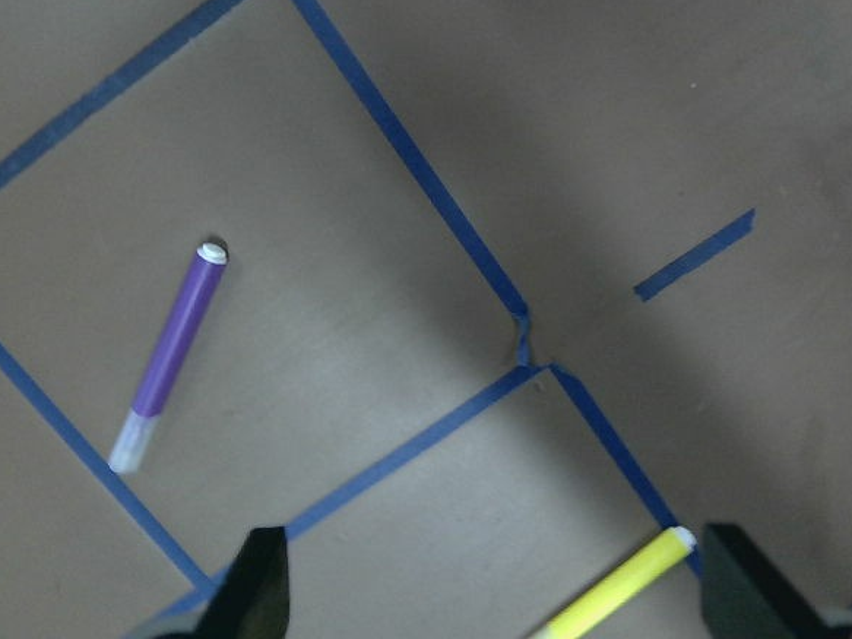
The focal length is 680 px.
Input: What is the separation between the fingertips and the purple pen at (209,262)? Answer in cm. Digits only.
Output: 23.4
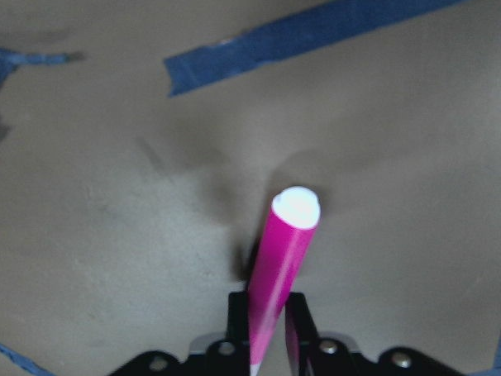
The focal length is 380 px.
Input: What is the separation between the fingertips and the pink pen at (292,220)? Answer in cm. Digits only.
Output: 6.1
